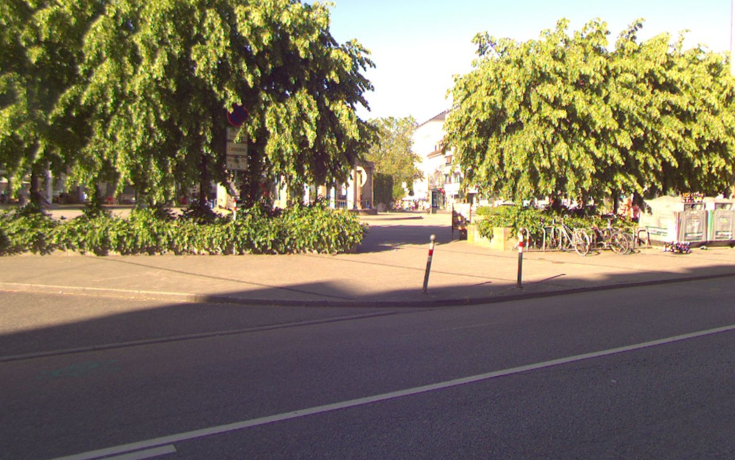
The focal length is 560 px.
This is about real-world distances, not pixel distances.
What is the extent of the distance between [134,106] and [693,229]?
54.5 feet

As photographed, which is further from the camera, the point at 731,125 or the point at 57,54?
the point at 731,125

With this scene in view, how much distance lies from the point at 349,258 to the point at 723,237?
1355 cm

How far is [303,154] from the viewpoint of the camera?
14.4m

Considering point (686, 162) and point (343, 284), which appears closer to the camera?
point (343, 284)

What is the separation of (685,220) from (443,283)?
11.3 metres

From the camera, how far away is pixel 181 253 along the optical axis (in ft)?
45.3

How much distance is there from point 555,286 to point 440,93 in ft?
33.6

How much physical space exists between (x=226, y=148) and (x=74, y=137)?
3.37 m

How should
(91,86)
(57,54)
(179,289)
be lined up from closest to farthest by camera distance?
(179,289)
(91,86)
(57,54)

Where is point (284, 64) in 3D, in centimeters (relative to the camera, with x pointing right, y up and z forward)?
(-210, 404, 1404)

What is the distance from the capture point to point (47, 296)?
886 centimetres

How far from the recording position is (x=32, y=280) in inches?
382

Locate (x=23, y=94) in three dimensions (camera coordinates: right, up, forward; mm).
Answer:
(-7336, 2793, 12095)

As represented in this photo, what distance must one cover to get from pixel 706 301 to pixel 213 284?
7771 mm

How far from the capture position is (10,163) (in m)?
12.9

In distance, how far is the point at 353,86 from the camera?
15912mm

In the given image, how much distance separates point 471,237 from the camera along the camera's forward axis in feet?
58.6

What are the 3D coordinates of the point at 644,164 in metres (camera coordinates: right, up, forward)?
(9.37, 2.11, 18.40)

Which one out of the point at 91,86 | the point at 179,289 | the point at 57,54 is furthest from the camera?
the point at 57,54

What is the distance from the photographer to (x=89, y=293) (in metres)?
9.03

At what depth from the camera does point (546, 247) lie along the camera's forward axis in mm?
16050
